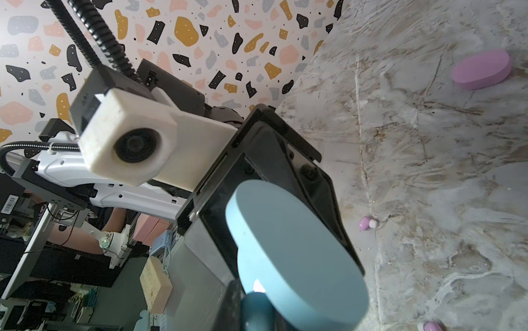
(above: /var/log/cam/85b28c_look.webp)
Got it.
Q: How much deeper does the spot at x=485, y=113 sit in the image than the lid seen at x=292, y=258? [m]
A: 0.253
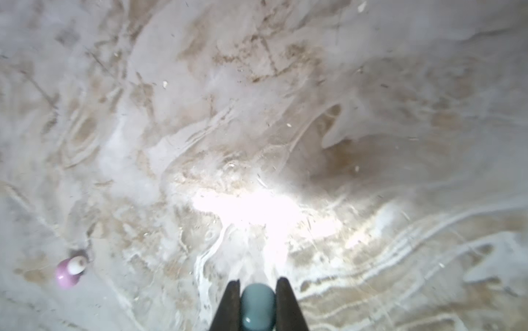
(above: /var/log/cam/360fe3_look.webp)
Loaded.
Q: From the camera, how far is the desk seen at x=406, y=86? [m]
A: 0.111
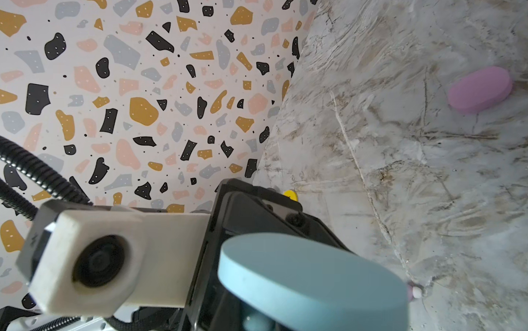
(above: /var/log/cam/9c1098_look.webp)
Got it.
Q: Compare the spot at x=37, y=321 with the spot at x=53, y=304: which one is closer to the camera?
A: spot at x=53, y=304
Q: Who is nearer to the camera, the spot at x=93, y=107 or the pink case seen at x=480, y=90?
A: pink case seen at x=480, y=90
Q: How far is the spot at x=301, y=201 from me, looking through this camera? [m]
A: 0.512
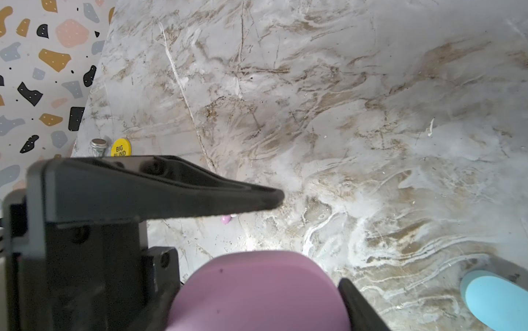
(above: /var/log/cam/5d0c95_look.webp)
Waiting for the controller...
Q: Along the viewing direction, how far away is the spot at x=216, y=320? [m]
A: 0.077
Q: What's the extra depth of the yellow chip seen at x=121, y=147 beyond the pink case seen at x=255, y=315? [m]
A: 0.381
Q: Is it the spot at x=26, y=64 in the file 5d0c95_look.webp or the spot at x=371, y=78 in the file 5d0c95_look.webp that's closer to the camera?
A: spot at x=371, y=78 in the file 5d0c95_look.webp
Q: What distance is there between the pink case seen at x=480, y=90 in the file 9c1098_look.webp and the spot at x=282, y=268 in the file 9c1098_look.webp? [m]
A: 0.360
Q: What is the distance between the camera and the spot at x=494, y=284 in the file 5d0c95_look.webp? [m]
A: 0.221
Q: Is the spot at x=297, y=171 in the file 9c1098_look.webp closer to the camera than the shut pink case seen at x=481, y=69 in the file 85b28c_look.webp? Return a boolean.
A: False
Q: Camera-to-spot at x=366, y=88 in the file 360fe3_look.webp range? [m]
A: 0.115
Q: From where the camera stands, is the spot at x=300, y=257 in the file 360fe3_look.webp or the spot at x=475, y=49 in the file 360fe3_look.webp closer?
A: spot at x=475, y=49 in the file 360fe3_look.webp
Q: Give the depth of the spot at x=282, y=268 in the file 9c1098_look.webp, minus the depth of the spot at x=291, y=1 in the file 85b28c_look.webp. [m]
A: -0.585
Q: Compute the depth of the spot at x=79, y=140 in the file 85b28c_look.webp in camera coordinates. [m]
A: 0.105
